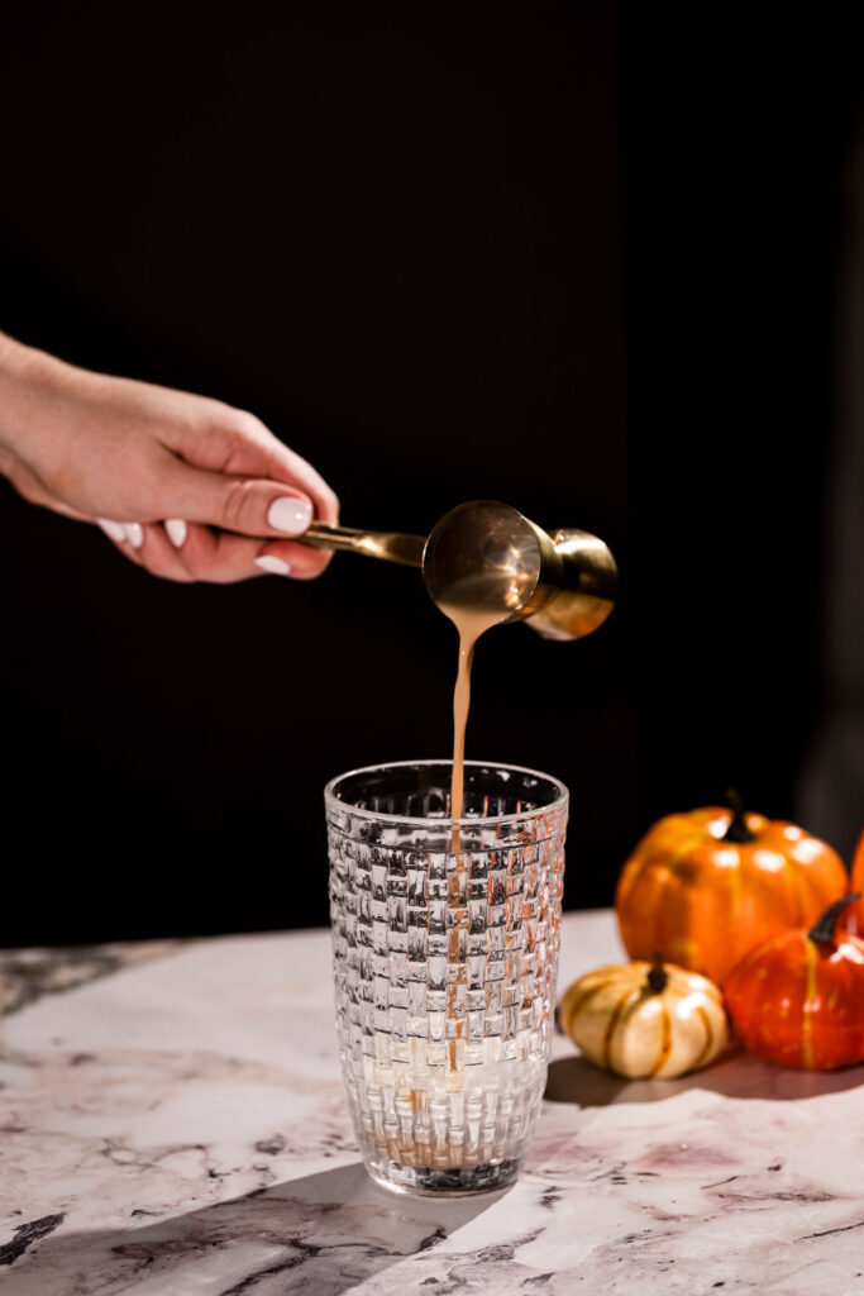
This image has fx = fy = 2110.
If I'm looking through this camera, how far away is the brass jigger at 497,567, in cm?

71.0 cm

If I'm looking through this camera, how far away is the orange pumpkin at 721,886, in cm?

87.1 cm

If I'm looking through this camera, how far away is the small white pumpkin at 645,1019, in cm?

78.4 cm

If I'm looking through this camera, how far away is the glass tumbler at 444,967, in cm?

68.6 cm

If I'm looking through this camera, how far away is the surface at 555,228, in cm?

115.0 cm

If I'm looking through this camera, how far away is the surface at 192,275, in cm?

112.0 cm

